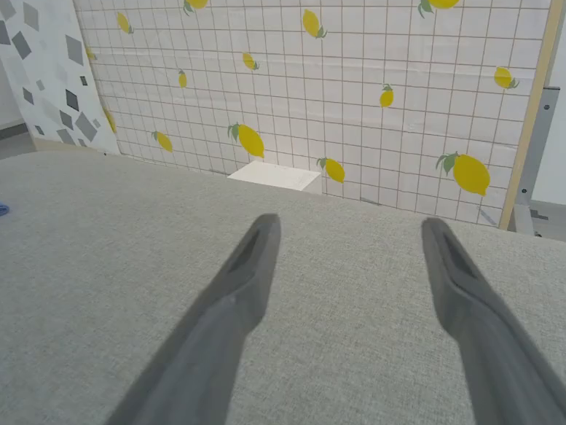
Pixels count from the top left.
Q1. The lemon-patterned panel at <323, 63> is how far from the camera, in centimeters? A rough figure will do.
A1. 80 cm from the camera.

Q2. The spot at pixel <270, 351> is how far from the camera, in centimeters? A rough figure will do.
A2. 21 cm from the camera.

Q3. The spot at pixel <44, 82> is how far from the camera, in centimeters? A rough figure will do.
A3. 140 cm from the camera.

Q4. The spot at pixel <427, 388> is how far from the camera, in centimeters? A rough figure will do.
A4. 18 cm from the camera.

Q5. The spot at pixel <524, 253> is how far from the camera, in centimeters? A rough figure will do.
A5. 27 cm from the camera.

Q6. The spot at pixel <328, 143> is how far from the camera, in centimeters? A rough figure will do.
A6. 90 cm from the camera.

